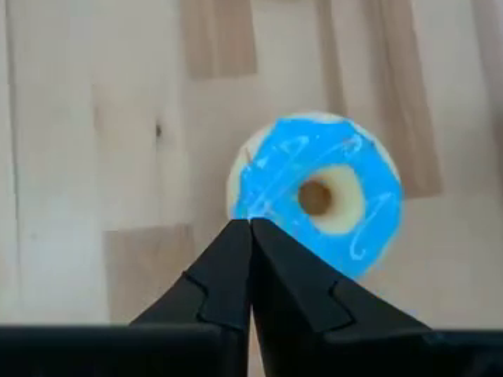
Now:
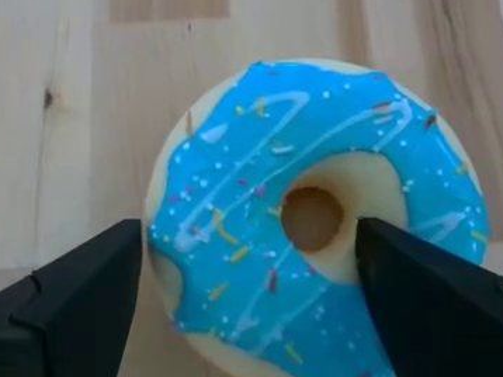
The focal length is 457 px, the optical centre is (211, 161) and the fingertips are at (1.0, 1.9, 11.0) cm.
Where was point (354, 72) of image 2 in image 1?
[331, 121]
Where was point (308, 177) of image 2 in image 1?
[311, 178]
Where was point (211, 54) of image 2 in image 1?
[250, 96]
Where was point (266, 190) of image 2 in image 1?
[291, 188]
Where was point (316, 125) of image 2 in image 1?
[313, 153]
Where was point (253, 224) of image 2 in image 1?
[286, 206]
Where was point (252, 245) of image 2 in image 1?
[286, 213]
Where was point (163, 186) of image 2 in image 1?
[238, 190]
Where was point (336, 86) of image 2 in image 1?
[322, 131]
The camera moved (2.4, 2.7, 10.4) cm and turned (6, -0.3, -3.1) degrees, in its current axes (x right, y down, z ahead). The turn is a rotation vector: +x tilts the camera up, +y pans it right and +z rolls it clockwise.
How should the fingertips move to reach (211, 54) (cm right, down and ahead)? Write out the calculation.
In image 1: (250, 96)
Lens distortion: small
Corrected for the turn = (250, 96) rotated by (-6, 0.3, 3.1) degrees = (254, 146)
Shift in y = 146 - 54 = 92 px
Pixels from centre = 146 - 161 = -15 px
Depth = (focal length * move down - pixels from centre * move ahead) / shift = (457 * 2.7 - (-15) * 10.4) / 92 = (1233.9 - (-156)) / 92 = 1389.9 / 92 = 15.1 cm
Right of the camera = (x - centre x) * depth / focal length = (211 - 211) * 15.1 / 457 = 0.0 cm
Down from the camera = (y - centre y) * depth / focal length = (54 - 161) * 15.1 / 457 = -3.5 cm
Offset = (right, down, depth) - fingertips = (0.0, -3.5, 15.1) - (1.0, 1.9, 11.0) = (-1.0, -5.4, 4.1) cm
If I closed now, would that point be between the fingertips? no
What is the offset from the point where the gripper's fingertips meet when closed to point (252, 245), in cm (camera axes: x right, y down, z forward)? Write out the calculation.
In image 1: (286, 213)
Lens distortion: small
Corrected for the turn = (286, 213) rotated by (-6, 0.3, 3.1) degrees = (286, 266)
Shift in x = 286 - 252 = 34 px
Pixels from centre = 286 - 211 = 75 px
Depth = (focal length * move right - pixels from centre * move ahead) / shift = (457 * 2.4 - 75 * 10.4) / 34 = (1096.8 - 780) / 34 = 316.8 / 34 = 9.3 cm
Right of the camera = (x - centre x) * depth / focal length = (252 - 211) * 9.3 / 457 = 0.8 cm
Down from the camera = (y - centre y) * depth / focal length = (245 - 161) * 9.3 / 457 = 1.7 cm
Offset = (right, down, depth) - fingertips = (0.8, 1.7, 9.3) - (1.0, 1.9, 11.0) = (-0.2, -0.2, -1.7) cm
If I closed now, would that point be between the fingertips? yes
